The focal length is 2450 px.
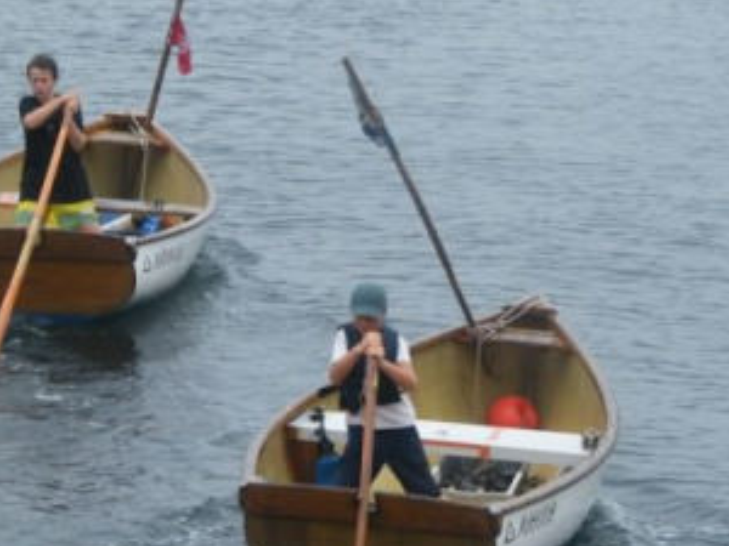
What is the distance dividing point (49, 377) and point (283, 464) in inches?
241

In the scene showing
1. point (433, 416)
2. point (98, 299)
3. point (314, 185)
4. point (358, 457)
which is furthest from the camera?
point (314, 185)

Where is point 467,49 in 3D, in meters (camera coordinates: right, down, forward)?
(2.05, -4.45, 48.70)

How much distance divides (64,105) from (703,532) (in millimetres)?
8308

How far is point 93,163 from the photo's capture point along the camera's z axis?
3254cm

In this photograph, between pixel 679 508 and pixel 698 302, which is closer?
pixel 679 508

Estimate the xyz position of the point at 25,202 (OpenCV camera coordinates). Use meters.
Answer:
(-3.80, -0.79, 27.60)

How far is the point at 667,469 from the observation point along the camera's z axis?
25.3 meters

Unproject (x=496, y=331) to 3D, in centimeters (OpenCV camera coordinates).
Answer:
(132, 58, 2432)

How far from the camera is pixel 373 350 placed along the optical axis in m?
19.2

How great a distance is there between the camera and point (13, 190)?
102ft

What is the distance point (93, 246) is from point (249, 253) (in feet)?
19.7

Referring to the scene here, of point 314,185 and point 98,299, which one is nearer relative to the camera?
point 98,299

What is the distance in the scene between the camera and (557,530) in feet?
69.8

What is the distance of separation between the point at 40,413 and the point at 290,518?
6627mm

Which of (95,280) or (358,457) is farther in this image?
(95,280)

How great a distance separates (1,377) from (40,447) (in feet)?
7.46

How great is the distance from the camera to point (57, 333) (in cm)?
2817

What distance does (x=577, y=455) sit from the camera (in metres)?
21.7

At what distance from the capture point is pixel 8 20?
50844mm

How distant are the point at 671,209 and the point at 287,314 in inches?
328

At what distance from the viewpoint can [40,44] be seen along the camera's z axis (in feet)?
160

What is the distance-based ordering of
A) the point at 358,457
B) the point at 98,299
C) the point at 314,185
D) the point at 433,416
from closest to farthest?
the point at 358,457, the point at 433,416, the point at 98,299, the point at 314,185
